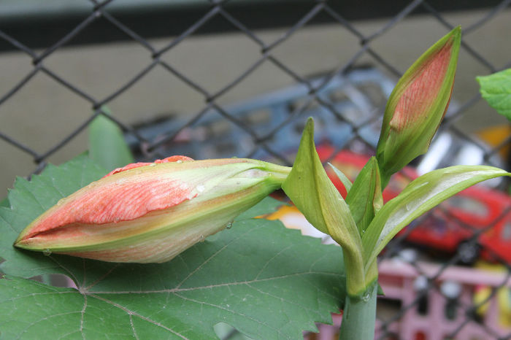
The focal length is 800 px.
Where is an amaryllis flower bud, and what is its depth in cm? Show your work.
Location: (152, 209)
Edge pixels: (14, 244), (288, 171)
Apparent size = √((288 - 14)² + (244 - 171)²) = 284 px
Physical size ≈ 9.2 cm
Distance from the camera = focal length × physical size / apparent size = 800 × 9.2 / 284 = 25.9 cm
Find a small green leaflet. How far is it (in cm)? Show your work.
Location: (420, 202)
Edge pixels: (362, 240), (493, 167)
Apparent size = √((493 - 362)² + (240 - 167)²) = 150 px
Physical size ≈ 5.0 cm
Distance from the camera = focal length × physical size / apparent size = 800 × 5.0 / 150 = 26.7 cm
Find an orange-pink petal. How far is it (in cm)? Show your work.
Location: (117, 203)
Edge pixels: (25, 235), (190, 185)
Apparent size = √((190 - 25)² + (235 - 185)²) = 172 px
Physical size ≈ 5.5 cm
Distance from the camera = focal length × physical size / apparent size = 800 × 5.5 / 172 = 25.6 cm
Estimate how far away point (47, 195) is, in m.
0.305
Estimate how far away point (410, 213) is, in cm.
26.6
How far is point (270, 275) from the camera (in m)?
0.302
